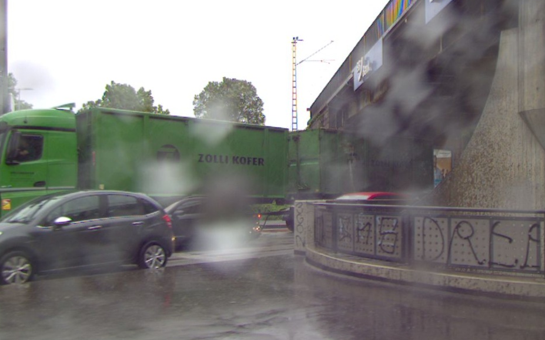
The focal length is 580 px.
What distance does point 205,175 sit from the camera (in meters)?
18.8

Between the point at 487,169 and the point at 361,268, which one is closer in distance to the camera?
the point at 361,268

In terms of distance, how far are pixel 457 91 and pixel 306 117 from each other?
707 inches

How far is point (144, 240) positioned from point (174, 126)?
770cm

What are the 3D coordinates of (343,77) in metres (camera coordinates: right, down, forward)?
(3.20, -4.00, 25.83)

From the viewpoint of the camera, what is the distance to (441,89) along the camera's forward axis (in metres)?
23.6

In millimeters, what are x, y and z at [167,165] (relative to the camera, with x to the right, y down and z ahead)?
(-3191, -111, 17947)

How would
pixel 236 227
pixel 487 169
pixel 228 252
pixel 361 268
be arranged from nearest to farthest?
pixel 361 268, pixel 487 169, pixel 228 252, pixel 236 227

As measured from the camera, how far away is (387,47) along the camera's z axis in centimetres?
1937

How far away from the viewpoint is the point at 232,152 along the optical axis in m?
19.4

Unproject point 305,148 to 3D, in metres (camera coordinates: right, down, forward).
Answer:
(1.30, -0.79, 22.66)

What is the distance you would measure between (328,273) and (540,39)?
5.46 meters

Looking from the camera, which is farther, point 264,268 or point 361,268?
point 264,268

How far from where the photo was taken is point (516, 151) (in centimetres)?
1063

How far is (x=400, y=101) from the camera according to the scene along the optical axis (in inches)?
1143

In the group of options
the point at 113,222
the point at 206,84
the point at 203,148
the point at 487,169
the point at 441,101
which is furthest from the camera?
the point at 206,84

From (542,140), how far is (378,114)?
23489 millimetres

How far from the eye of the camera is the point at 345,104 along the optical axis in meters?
32.2

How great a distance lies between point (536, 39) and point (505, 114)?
1.43 metres

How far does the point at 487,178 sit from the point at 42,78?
1137 cm

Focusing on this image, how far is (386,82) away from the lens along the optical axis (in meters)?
22.5

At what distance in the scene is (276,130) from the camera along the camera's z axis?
20658mm

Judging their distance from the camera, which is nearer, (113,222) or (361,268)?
(361,268)
